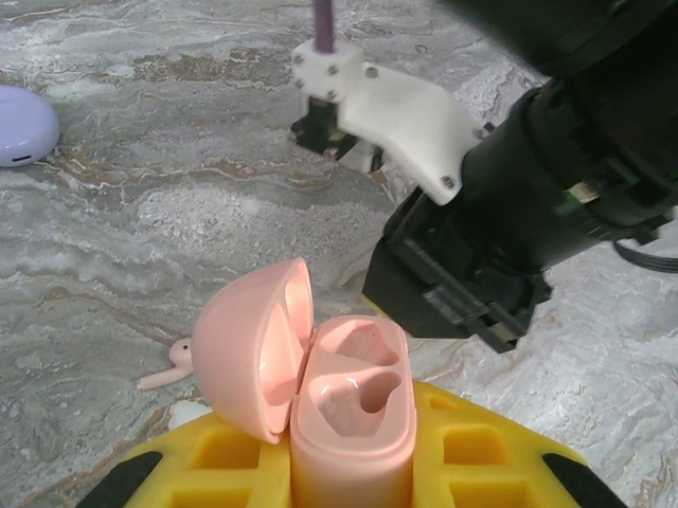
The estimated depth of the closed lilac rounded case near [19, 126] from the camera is 22.2 centimetres.
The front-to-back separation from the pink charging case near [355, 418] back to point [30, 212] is 14.9 centimetres.
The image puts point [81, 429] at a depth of 18.2 centimetres.
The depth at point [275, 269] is 8.4 centimetres.
